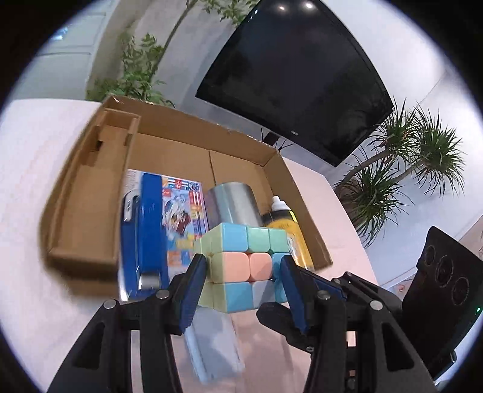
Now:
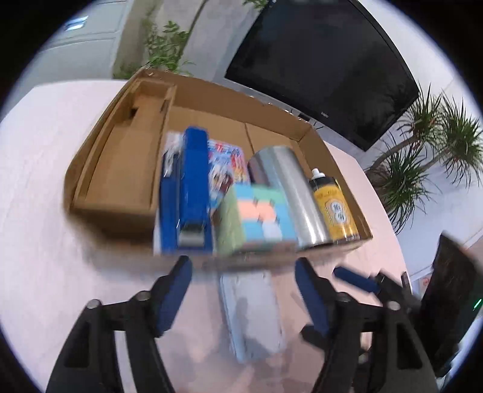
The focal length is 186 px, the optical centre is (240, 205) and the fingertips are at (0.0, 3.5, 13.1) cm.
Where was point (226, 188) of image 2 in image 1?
[183, 227]
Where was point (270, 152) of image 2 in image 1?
[226, 188]
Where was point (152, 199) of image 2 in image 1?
[114, 245]
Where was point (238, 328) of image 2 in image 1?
[199, 356]
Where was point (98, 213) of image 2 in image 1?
[69, 261]
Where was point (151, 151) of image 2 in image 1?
[113, 192]
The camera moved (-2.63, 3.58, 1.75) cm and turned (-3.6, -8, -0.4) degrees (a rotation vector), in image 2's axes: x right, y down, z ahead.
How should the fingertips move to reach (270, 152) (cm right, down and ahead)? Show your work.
Same point in image 1: (226, 188)
Lens distortion: too large to triangulate
Depth by eye ~ 26.7 cm
Right of the camera ~ 4.5 cm
Down from the camera ~ -8.0 cm
Offset = (right, down, depth) - fingertips = (4.5, -8.0, 26.7) - (0.0, 3.5, 13.1) = (4.5, -11.5, 13.6) cm
Would closing now pinch that exact spot? no
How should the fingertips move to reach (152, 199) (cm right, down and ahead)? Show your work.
Same point in image 1: (114, 245)
Lens distortion: too large to triangulate
Depth by eye ~ 14.9 cm
Right of the camera ~ -7.7 cm
Down from the camera ~ -0.5 cm
Offset = (right, down, depth) - fingertips = (-7.7, -0.5, 14.9) - (0.0, 3.5, 13.1) = (-7.7, -4.0, 1.8) cm
Would closing now pinch that exact spot? no
